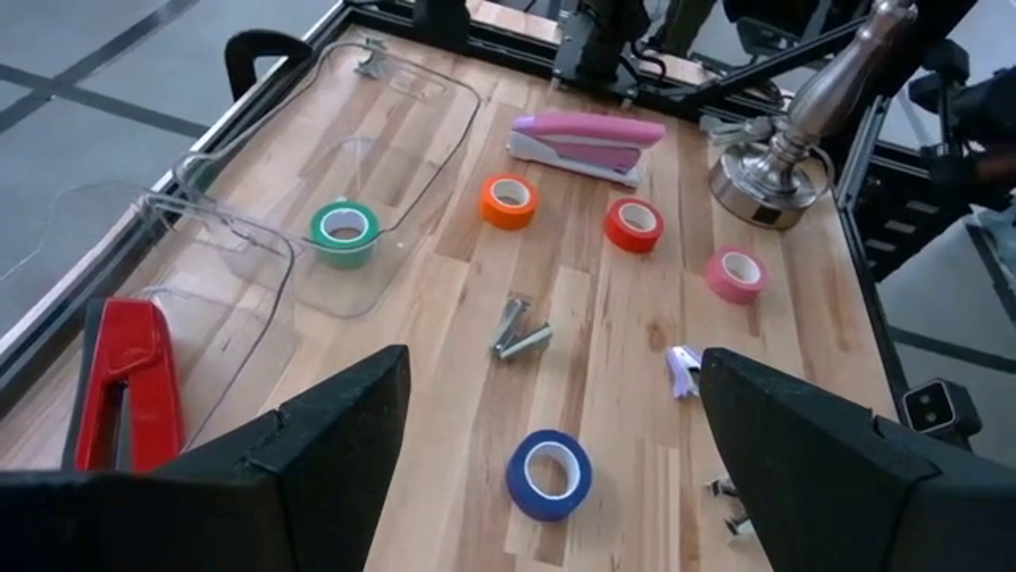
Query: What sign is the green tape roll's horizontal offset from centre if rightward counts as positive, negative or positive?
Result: Negative
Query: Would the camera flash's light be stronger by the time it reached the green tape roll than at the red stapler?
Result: No
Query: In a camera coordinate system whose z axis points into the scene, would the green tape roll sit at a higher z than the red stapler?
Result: Yes
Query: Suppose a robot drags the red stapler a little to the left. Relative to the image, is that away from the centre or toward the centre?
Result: Away from the centre
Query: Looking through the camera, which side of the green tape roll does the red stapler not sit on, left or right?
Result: Right
